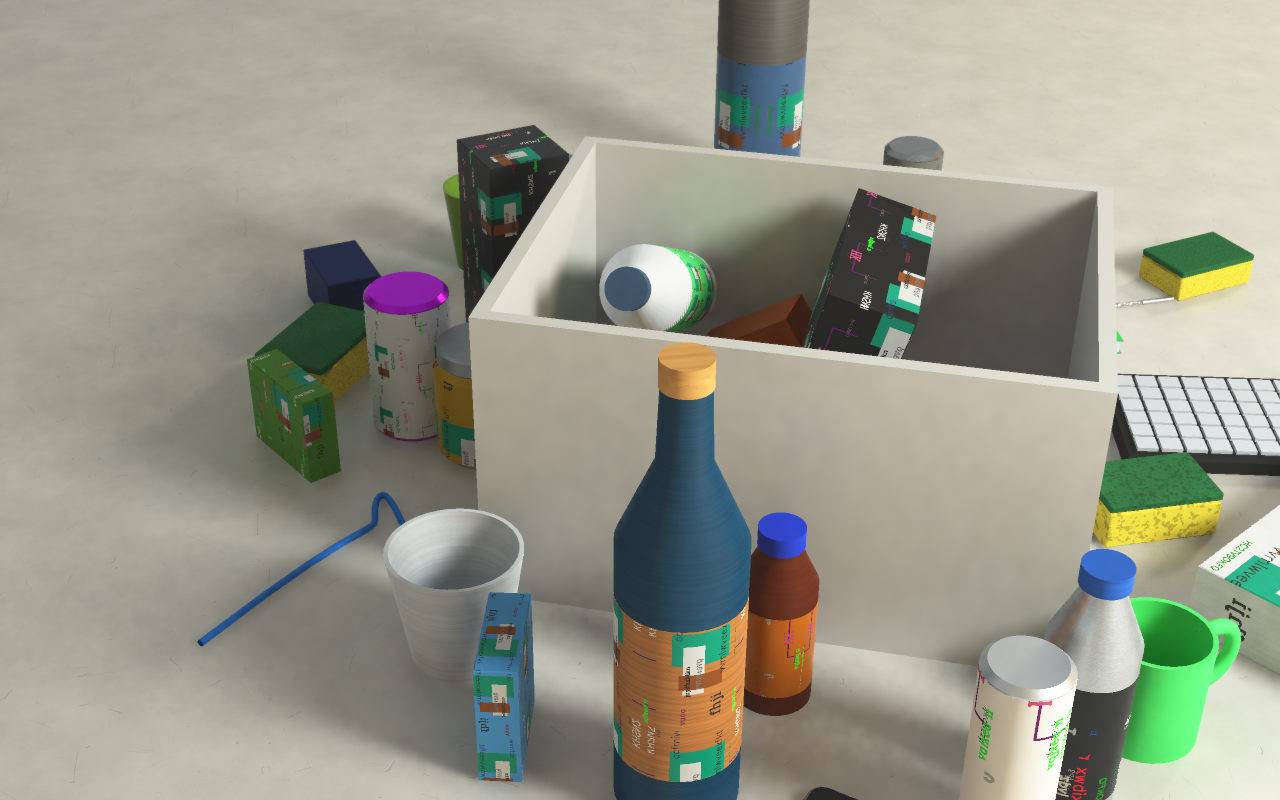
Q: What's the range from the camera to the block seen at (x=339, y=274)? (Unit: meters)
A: 1.504 metres
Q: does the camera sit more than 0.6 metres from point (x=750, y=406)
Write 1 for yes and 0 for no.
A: 1
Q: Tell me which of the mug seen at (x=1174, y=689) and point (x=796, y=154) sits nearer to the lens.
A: the mug seen at (x=1174, y=689)
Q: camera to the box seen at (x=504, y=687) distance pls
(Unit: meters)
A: 1.001 metres
